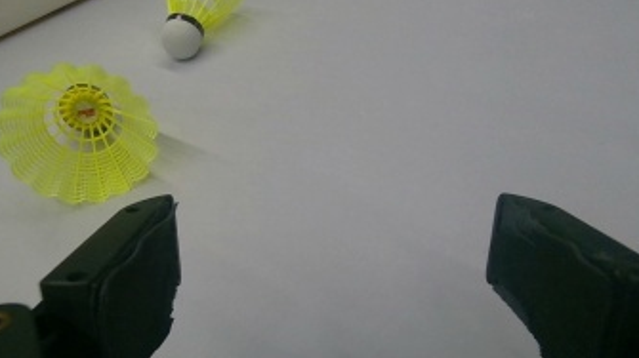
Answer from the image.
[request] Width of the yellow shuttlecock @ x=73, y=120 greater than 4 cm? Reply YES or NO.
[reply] YES
